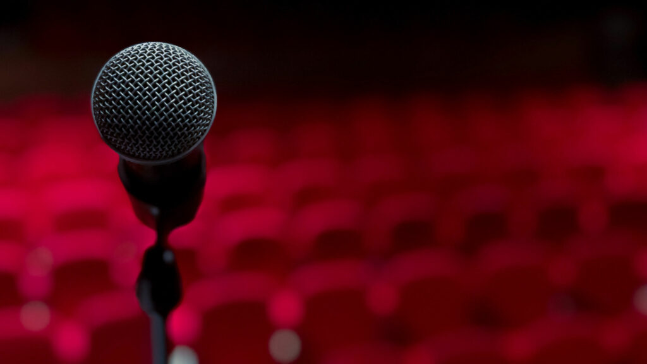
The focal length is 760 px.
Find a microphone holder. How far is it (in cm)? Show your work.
Position in the image: (163, 216)
Edge pixels: (155, 362), (169, 163)
Span in the image = √((169 - 155)² + (362 - 163)²) = 199 px
True span ≈ 8.6 cm
Depth = focal length · true span / span in the image = 760 · 8.6 / 199 = 32.8 cm
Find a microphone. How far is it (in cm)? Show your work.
Position in the image: (158, 129)
Edge pixels: (146, 44), (169, 230)
Span in the image = √((169 - 146)² + (230 - 44)²) = 187 px
True span ≈ 7.8 cm
Depth = focal length · true span / span in the image = 760 · 7.8 / 187 = 31.7 cm
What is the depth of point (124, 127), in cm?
30.5
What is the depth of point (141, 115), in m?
0.305
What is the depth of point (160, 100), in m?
0.307
